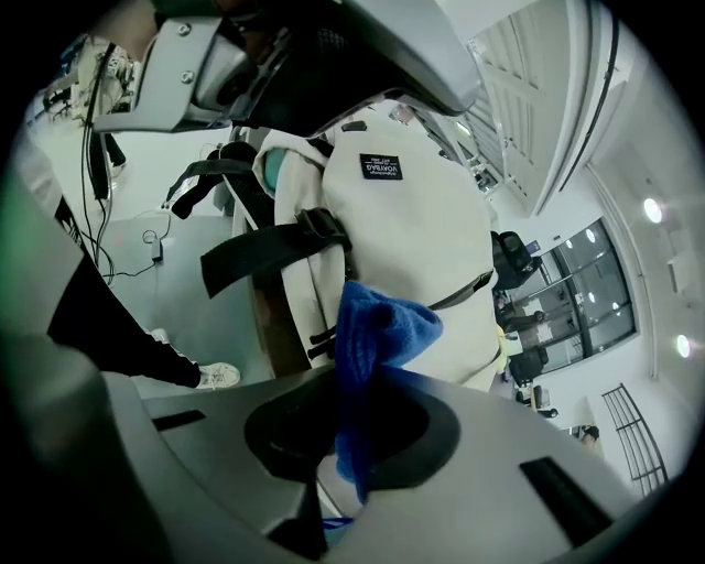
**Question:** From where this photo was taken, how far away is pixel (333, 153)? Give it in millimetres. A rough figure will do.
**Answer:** 131 mm.

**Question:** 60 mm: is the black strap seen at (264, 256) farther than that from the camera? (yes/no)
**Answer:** Yes.

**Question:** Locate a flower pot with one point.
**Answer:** Flower pot not visible.

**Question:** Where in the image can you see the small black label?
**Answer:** (380, 165)

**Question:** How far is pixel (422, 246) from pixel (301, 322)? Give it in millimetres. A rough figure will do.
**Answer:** 118 mm.

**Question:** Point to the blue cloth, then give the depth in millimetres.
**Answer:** (373, 336), 91 mm

